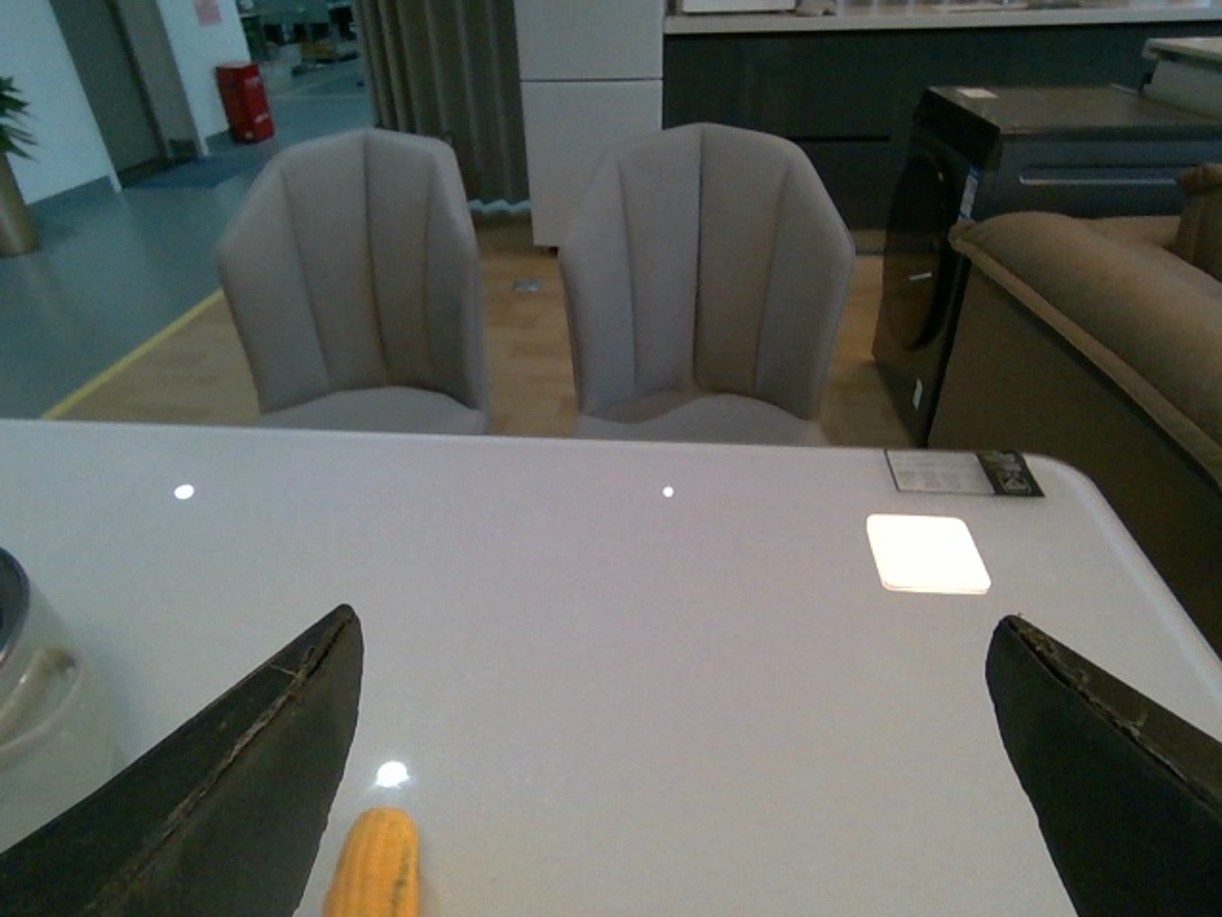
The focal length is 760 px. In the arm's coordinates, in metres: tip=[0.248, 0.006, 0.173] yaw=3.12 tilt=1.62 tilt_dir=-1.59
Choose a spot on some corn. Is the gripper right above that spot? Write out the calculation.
Corn: pixel (375, 883)
Spot straight below the gripper: below the image
Gap right in the image ≈ -0.132 m
Gap up in the image ≈ 0.156 m
Image right, in the arm's axes = (cos(yaw), sin(yaw)) = (cos(3.12), sin(3.12)) = (-1.000, 0.022)
Image up, in the arm's axes = (-sin(yaw), cos(yaw)) = (-0.022, -1.000)
Move = gap right · image right + gap up · image up = -0.132 · (-1.000, 0.022) + 0.156 · (-0.022, -1.000) = (0.129, -0.159) m
New position = tip + move = (0.248, 0.006) + (0.129, -0.159) = (0.377, -0.153) m
Length of the move = √(0.129² + (-0.159)²) = 0.205 m
Lined up (within 0.02 m)? 0.205 ≥ 0.02, so no
